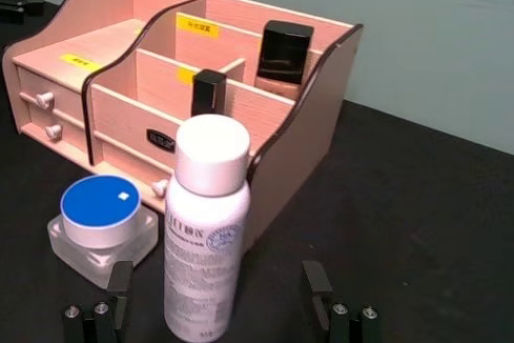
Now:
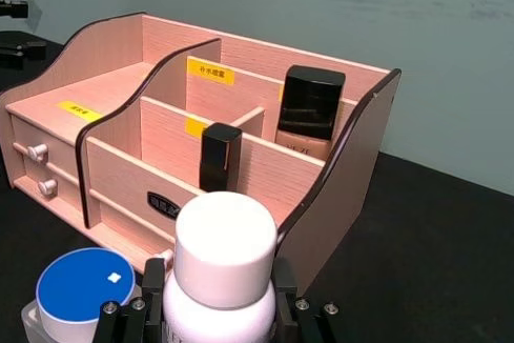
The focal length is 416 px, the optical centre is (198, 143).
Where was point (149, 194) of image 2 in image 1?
[148, 131]
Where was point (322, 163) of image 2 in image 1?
[292, 102]
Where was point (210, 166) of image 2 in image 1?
[200, 105]
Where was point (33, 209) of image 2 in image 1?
[40, 152]
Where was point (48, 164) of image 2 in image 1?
[54, 111]
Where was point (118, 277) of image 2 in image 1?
[126, 195]
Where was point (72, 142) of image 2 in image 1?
[77, 89]
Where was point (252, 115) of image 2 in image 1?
[235, 64]
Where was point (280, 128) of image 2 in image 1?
[258, 75]
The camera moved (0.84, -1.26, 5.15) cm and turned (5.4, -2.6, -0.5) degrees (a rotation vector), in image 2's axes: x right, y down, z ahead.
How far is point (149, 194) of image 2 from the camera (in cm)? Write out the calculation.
Same point in image 1: (148, 131)
Lens distortion: small
Without the rotation = (148, 131) rotated by (-5.4, 2.6, 0.5) degrees = (167, 170)
Disparity in y = 170 − 194 = -24 px
Pixels from centre = 170 − 143 = 27 px
Depth = (focal length × move down − pixels from centre × move ahead) ÷ disparity = (416 × (-1.26) − 27 × 5.15) ÷ (-24) = (-524.16 − 139.05) ÷ (-24) = -663.21 ÷ (-24) = 27.6 cm
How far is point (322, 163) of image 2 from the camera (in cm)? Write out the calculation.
Same point in image 1: (292, 102)
Lens distortion: small
Without the rotation = (292, 102) rotated by (-5.4, 2.6, 0.5) degrees = (312, 142)
Disparity in y = 142 − 163 = -21 px
Pixels from centre = 142 − 143 = -1 px
Depth = (focal length × move down − pixels from centre × move ahead) ÷ disparity = (416 × (-1.26) − (-1) × 5.15) ÷ (-21) = (-524.16 − (-5.15)) ÷ (-21) = -519.01 ÷ (-21) = 24.7 cm
